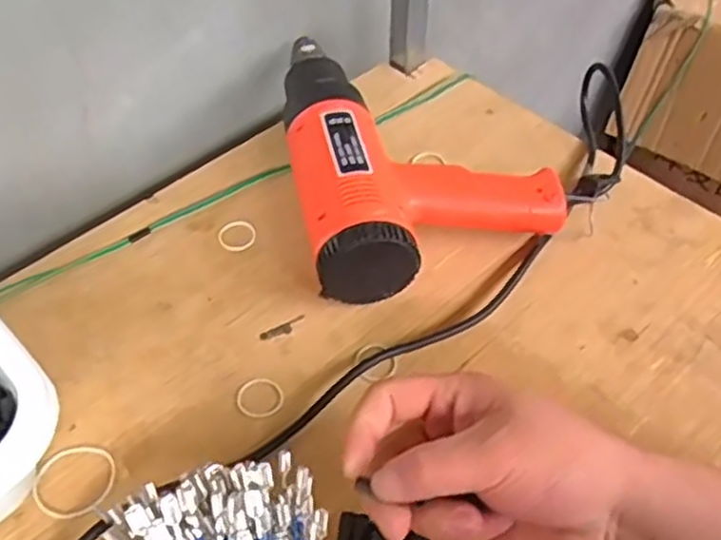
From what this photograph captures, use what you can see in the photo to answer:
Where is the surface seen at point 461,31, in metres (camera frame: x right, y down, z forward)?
(0.125, -0.293, 0.907)

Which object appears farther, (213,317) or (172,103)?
(172,103)

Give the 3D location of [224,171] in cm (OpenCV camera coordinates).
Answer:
(-11.6, -8.4, 62.9)

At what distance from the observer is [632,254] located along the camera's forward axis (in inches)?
22.13

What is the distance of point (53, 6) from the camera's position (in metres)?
0.537

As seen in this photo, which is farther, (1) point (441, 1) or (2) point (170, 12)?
(1) point (441, 1)

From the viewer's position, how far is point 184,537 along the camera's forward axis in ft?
1.037

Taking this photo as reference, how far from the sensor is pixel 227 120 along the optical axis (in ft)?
2.262

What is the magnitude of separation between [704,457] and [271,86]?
497 millimetres

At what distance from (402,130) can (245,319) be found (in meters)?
0.242

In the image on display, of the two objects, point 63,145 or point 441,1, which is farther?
point 441,1

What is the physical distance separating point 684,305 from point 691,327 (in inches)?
0.76

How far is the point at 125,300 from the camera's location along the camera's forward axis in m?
0.535

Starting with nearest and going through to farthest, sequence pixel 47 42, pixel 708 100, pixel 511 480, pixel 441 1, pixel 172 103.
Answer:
pixel 511 480 < pixel 47 42 < pixel 172 103 < pixel 441 1 < pixel 708 100

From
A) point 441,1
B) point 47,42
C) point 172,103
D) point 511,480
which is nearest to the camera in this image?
point 511,480

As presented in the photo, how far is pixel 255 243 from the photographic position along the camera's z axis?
571 mm

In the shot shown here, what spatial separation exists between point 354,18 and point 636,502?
1.959ft

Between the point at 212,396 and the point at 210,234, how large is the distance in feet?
0.482

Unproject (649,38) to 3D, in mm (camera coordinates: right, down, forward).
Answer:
(491, -394, 1254)

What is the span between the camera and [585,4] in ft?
3.697

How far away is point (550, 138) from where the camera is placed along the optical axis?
0.651 meters

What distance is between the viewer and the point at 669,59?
4.083ft

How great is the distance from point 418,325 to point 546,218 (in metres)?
0.124
